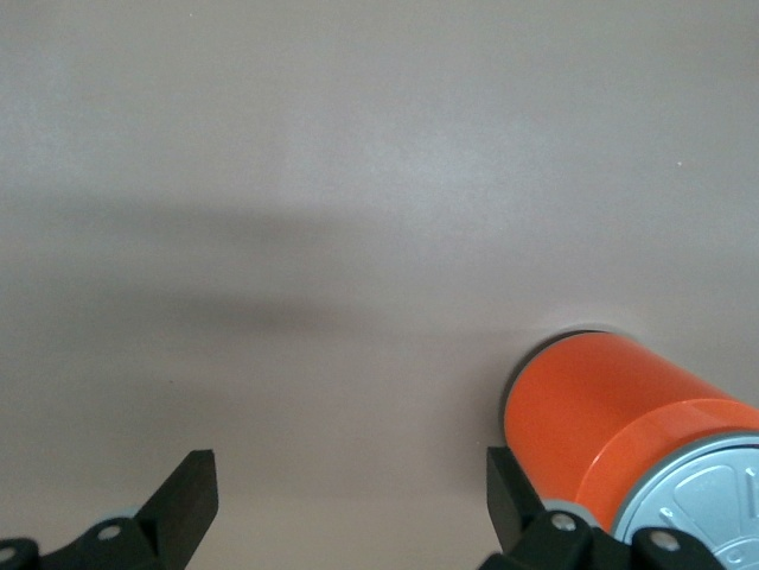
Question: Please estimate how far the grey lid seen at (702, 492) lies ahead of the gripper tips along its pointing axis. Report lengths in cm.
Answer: 11.8

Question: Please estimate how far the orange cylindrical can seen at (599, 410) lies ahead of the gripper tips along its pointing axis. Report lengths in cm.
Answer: 18.2

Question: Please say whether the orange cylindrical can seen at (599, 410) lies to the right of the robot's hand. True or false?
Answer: True

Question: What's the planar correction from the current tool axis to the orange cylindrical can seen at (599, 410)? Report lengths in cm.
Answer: 18.1 right; 5.7 down

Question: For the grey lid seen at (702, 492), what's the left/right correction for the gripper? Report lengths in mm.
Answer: 219 right

